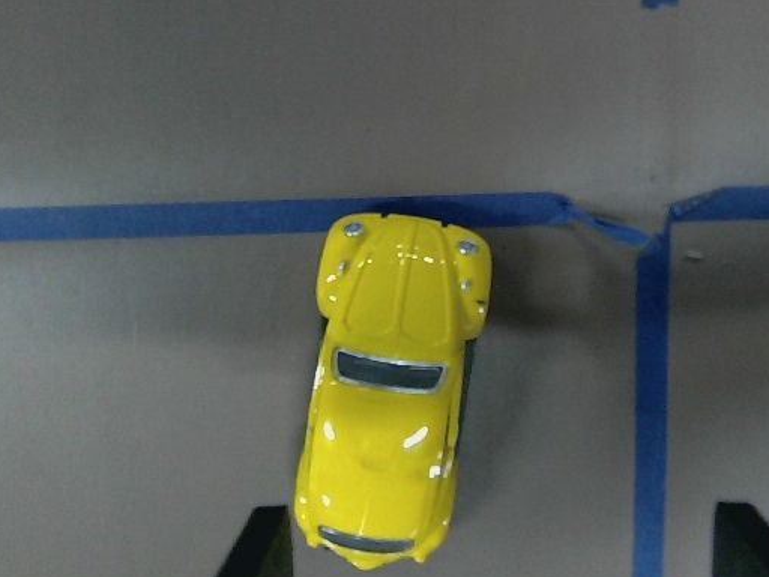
the small toy beetle car length (millimeters) = 102
gripper opening for the small toy beetle car (millimeters) = 41
the small toy beetle car at (392, 403) / the brown-paper worktop at (149, 65) distance (millimeters) = 122
